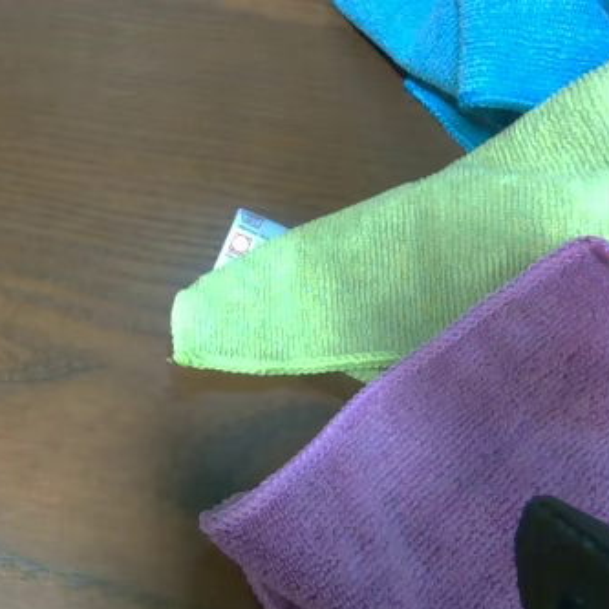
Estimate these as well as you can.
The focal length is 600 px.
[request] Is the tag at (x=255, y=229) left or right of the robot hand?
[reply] Right.
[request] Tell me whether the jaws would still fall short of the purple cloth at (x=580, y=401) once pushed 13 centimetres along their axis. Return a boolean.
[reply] False
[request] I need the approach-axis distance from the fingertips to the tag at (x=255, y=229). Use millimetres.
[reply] 141 millimetres.
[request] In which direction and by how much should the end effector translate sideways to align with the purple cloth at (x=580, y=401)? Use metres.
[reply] 0.095 metres right.
